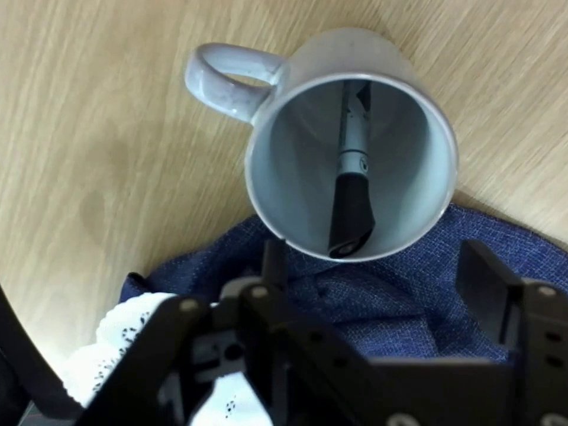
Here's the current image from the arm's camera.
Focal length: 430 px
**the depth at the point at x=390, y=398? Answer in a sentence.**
The camera is separated from the point at x=390, y=398 by 7.5 centimeters.

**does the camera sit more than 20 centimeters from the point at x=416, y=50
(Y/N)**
Y

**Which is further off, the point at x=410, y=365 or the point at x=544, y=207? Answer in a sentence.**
From the camera's viewpoint, the farther of the point at x=410, y=365 and the point at x=544, y=207 is the point at x=544, y=207.

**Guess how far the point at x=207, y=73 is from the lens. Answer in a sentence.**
In camera coordinates, the point at x=207, y=73 has a depth of 18.9 centimeters.

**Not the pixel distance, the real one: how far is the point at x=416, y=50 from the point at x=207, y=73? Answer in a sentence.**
In the real scene, the point at x=416, y=50 and the point at x=207, y=73 are separated by 14.7 centimeters, point to point.

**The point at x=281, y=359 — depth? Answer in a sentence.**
Relative to the camera, the point at x=281, y=359 sits at a depth of 9.7 centimeters.

